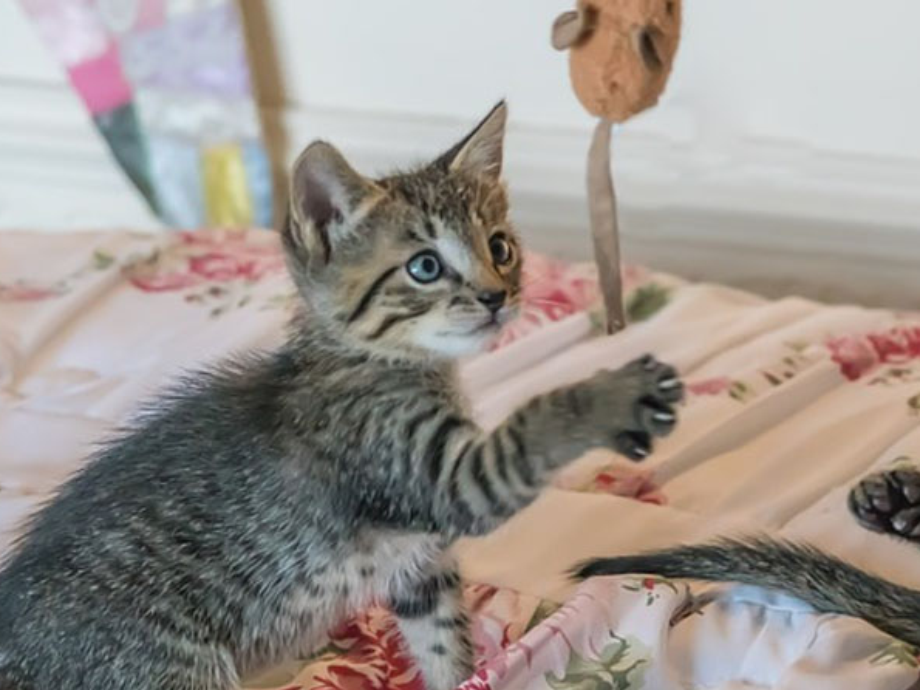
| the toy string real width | 9 millimeters |
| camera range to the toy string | 1135 millimeters |
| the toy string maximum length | 75 millimeters |
